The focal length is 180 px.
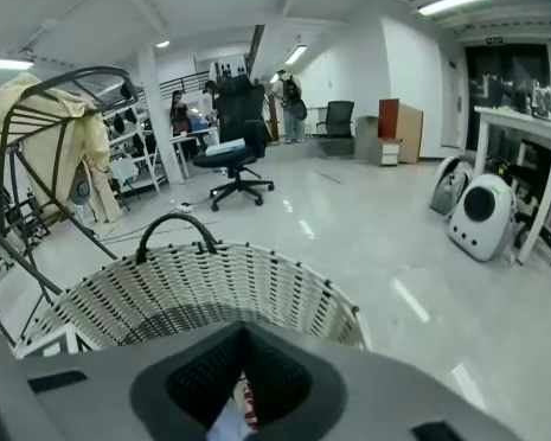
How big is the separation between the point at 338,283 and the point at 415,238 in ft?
1.96

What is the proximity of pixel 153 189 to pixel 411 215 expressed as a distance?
358.8 cm

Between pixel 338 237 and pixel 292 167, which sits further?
pixel 292 167

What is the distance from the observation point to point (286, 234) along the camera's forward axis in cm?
104.3

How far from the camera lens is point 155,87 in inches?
91.05

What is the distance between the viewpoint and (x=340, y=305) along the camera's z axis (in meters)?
0.17

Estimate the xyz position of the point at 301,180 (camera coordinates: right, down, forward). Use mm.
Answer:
(299, -450, 2019)

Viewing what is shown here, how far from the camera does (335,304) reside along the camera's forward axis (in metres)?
0.17

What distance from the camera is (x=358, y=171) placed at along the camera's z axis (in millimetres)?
2262

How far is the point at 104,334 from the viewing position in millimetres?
196

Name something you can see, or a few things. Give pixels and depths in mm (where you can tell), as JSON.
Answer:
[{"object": "grey drying rack", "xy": [44, 129]}, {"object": "basket", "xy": [211, 274], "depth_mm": 272}]

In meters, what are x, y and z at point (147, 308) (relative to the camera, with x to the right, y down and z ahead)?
(-0.241, 0.168, 0.262)

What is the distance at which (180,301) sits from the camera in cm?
29.0

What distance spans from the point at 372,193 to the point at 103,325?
1.81m

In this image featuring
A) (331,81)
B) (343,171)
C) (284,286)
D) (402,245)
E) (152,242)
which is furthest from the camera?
(331,81)

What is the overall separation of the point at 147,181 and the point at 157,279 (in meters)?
3.06

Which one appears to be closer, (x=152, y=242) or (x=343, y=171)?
(x=152, y=242)

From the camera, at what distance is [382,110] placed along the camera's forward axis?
8.235ft
